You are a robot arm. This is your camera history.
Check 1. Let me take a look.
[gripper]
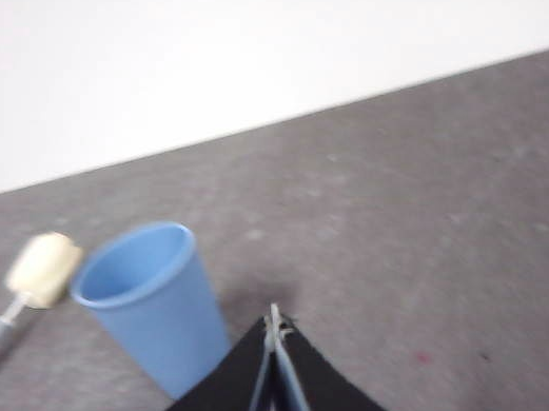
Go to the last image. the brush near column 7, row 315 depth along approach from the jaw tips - 30.2 centimeters.
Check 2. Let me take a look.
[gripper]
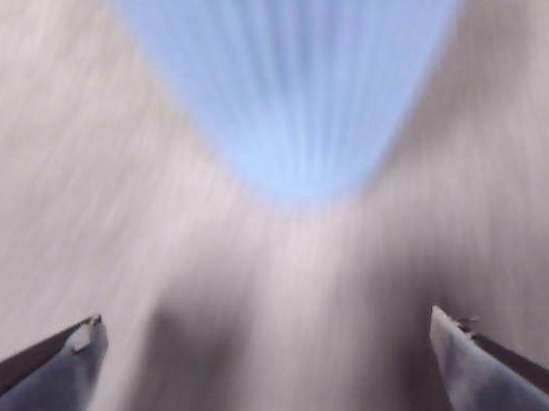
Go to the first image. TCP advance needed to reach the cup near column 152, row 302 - 13.3 centimeters.
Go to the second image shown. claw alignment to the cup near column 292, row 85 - Right 0.3 centimeters, then up 6.7 centimeters.
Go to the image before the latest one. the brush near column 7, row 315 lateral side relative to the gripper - Left.
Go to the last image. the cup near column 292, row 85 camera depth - 8.6 centimeters.
